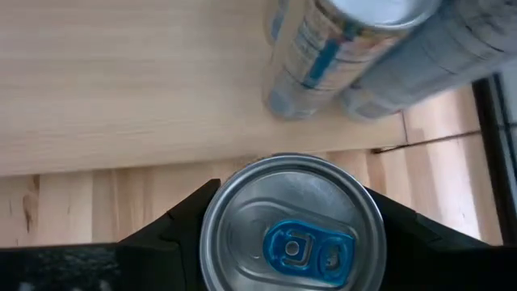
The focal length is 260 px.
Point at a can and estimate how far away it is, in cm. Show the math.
Position in the image: (293, 237)
Edges: (202, 223), (382, 221)
Apparent span = √((382 - 202)² + (223 - 221)²) = 180 px
True span ≈ 5.2 cm
Distance from the camera = focal length × true span / apparent span = 260 × 5.2 / 180 = 7.5 cm
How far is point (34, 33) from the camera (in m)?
0.207
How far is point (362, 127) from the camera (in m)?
0.231
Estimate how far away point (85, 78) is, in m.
0.207
